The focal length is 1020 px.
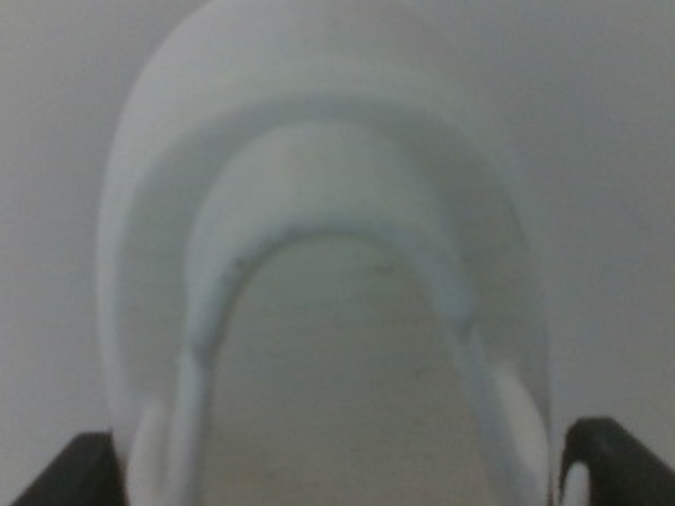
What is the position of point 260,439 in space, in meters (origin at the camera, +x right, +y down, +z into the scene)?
(-0.010, 0.024, 0.133)

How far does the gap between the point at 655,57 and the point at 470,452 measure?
86 millimetres

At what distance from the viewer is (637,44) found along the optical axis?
0.184 m

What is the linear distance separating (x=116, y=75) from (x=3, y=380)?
2.34 inches

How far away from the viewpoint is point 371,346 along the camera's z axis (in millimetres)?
136

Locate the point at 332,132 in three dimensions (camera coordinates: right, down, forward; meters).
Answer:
(-0.001, -0.020, 0.168)

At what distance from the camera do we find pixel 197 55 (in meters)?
0.174

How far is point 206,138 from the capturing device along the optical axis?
0.169m

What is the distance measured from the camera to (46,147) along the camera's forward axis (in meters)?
0.178

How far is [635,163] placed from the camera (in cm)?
18.9

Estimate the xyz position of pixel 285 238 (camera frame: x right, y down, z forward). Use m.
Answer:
(-0.008, -0.002, 0.149)

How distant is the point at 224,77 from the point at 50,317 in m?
0.055

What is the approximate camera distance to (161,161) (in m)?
0.170

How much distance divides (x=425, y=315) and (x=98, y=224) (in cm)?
6.9

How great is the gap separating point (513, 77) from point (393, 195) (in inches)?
1.54

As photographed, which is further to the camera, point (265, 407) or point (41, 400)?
point (41, 400)

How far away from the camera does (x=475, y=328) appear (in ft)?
0.599

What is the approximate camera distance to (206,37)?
0.575 ft

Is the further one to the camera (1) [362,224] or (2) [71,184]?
(2) [71,184]

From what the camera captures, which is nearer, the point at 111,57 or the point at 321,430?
the point at 321,430

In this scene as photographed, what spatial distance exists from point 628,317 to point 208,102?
0.090m
